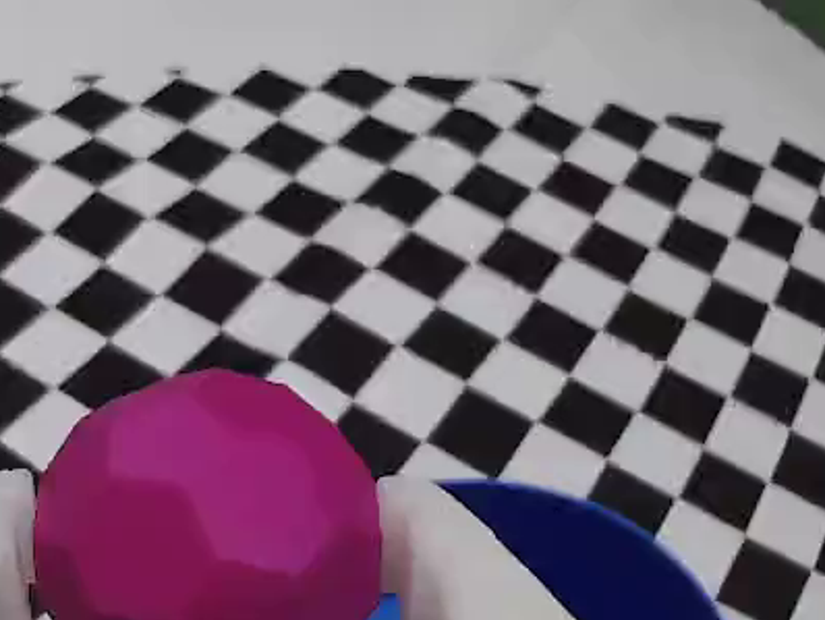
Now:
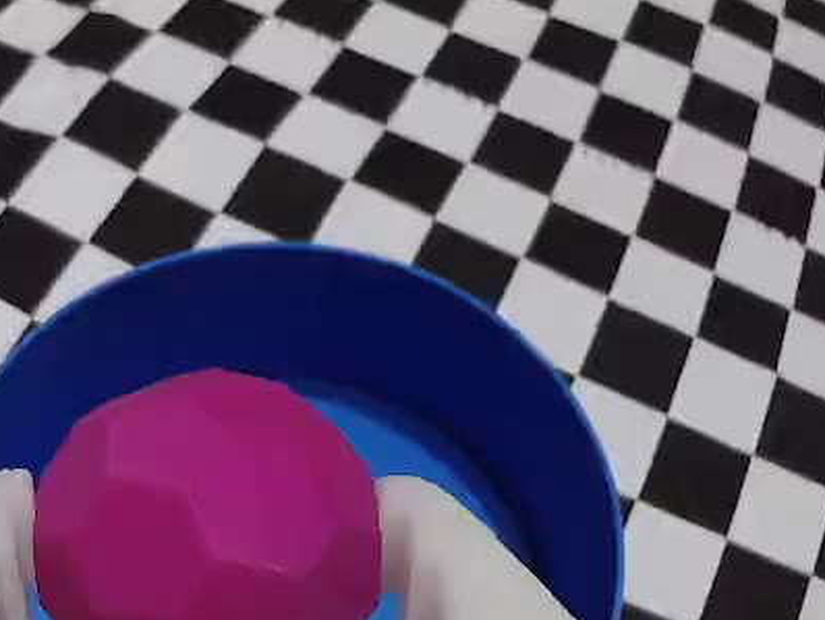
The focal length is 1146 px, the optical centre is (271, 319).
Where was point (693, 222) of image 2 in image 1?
[821, 474]
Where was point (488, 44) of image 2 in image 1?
[660, 304]
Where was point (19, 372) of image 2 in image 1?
hidden
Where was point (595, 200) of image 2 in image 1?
[743, 451]
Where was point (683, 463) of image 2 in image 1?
out of view
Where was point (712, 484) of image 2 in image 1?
out of view
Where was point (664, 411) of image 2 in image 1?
out of view
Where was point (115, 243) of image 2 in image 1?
hidden
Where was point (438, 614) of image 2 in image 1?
on the gripper
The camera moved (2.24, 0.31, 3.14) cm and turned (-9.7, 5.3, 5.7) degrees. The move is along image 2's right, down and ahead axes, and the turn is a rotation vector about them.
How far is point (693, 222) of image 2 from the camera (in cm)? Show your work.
In image 1: (821, 474)
Lens distortion: too large to triangulate
Estimated depth ≈ 23.8 cm
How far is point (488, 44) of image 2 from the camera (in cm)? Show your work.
In image 1: (660, 304)
Lens distortion: too large to triangulate
Estimated depth ≈ 26.7 cm
